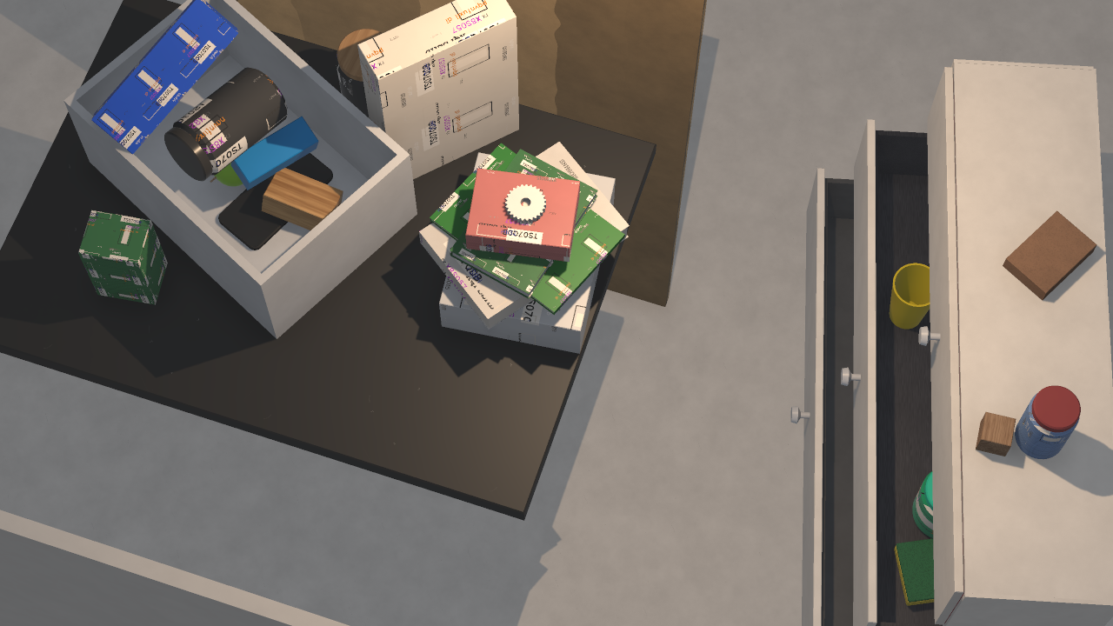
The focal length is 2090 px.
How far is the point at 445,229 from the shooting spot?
8.873 feet

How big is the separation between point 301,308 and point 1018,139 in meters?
1.05

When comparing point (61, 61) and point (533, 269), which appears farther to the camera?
point (61, 61)

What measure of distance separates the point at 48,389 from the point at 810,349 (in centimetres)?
137.1

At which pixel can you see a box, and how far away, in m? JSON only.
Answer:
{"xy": [515, 235], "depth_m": 2.637}

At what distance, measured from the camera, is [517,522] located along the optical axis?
3.61 m

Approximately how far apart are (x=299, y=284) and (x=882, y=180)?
1060 mm

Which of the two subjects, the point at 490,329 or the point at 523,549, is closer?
the point at 490,329

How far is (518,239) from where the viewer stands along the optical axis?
263.5 centimetres

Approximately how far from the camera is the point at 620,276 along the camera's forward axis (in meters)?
3.72

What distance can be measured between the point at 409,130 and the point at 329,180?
0.566ft

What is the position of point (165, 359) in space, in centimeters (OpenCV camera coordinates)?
(-51.6, 6.1, 275.7)

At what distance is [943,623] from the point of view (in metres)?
2.85

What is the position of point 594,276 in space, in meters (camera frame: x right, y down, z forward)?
(0.050, -0.048, 2.751)

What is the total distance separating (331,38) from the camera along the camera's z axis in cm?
328.2

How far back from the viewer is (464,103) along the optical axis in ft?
9.05

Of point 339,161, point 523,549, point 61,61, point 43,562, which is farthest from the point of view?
point 61,61

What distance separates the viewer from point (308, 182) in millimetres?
2812
